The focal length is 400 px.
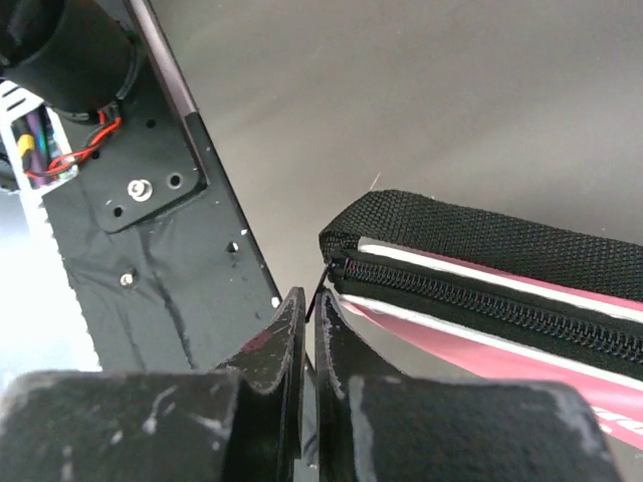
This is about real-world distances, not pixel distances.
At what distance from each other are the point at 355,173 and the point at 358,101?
1.66 inches

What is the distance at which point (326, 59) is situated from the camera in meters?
0.232

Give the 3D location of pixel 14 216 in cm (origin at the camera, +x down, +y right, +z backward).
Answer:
(-1.9, -20.4, -25.9)

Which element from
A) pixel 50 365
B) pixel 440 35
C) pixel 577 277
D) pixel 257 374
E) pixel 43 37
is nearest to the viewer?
pixel 257 374

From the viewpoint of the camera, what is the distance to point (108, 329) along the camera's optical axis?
0.237 m

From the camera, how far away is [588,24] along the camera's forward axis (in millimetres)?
208

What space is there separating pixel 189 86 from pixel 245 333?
0.157 meters

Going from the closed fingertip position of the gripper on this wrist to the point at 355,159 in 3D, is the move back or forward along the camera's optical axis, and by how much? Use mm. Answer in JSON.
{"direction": "forward", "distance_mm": 75}

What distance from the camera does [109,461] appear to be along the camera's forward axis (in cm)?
3.0

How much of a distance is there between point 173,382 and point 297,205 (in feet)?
0.643

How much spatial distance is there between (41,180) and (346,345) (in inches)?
10.13

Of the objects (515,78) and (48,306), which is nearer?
(515,78)

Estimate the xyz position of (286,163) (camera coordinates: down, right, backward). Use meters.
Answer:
(-0.047, -0.020, -0.231)

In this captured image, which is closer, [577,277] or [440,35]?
[577,277]

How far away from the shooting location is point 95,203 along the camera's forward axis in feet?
0.790

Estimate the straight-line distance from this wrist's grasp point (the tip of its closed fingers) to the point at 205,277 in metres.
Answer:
0.104

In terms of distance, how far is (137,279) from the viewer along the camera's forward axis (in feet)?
0.775

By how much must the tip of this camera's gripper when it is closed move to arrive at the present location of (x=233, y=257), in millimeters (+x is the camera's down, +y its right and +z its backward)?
(-12, -47, -80)

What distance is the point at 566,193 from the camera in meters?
0.202

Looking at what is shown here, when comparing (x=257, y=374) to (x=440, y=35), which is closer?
(x=257, y=374)

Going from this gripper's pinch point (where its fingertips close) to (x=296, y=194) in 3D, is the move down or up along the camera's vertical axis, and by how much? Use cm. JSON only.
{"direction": "up", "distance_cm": 4.9}

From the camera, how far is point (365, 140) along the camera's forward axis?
22.4cm

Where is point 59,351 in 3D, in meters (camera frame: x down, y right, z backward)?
(0.067, -0.163, -0.243)

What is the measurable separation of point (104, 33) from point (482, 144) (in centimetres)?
21.7

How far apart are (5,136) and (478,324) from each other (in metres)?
0.313

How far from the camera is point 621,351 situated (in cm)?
11.3

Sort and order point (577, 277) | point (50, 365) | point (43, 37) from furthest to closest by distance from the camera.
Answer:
1. point (50, 365)
2. point (43, 37)
3. point (577, 277)
